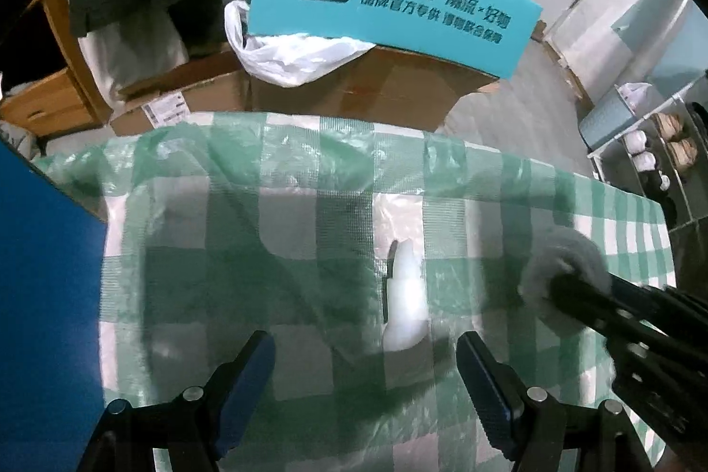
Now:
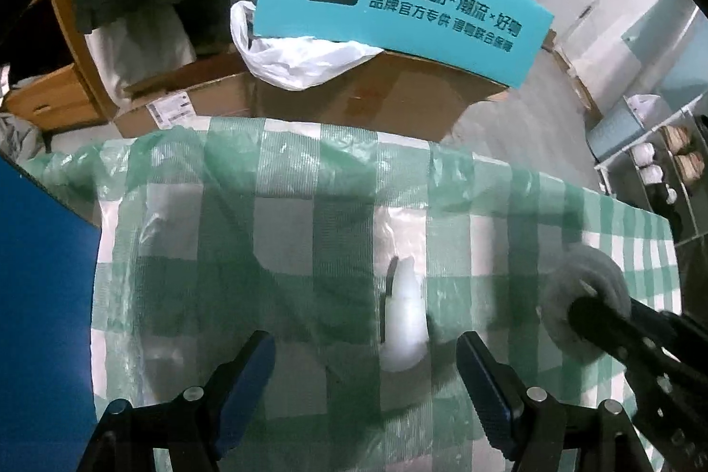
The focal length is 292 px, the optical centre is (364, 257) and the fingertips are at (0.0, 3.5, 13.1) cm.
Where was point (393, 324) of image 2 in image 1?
[395, 304]
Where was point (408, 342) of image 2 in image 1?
[410, 321]
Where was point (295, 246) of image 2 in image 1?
[299, 232]
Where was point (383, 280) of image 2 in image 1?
[384, 263]
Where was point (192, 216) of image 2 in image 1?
[199, 207]
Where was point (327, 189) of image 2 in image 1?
[328, 178]
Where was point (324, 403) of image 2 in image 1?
[330, 383]
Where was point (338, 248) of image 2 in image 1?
[340, 234]
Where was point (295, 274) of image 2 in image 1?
[300, 259]
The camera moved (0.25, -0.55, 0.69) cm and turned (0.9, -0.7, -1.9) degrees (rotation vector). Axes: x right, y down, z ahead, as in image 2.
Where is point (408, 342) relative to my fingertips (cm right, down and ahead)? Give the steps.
In image 1: (410, 321)
Lens distortion: too large to triangulate
Depth ≈ 13.0 cm
Right of the camera ≈ 2.1 cm
Down from the camera ≈ 3.9 cm
From the fingertips = (right, down, depth) - fingertips = (2.1, 3.9, 13.0) - (0.0, 3.5, 13.1) = (2.1, 0.4, -0.1) cm
Is that point where the fingertips would close? maybe
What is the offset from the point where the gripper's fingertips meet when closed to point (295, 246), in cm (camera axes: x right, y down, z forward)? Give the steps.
In image 1: (299, 232)
Lens distortion: too large to triangulate
Depth ≈ 13.1 cm
Right of the camera = (x - centre x) * depth / focal length = (295 - 364) * 13.1 / 292 = -3.1 cm
Down from the camera = (y - centre y) * depth / focal length = (246 - 257) * 13.1 / 292 = -0.5 cm
From the fingertips = (right, down, depth) - fingertips = (-3.1, -0.5, 13.1) - (0.0, 3.5, 13.1) = (-3.1, -4.0, 0.0) cm
Is that point where the fingertips would close? no
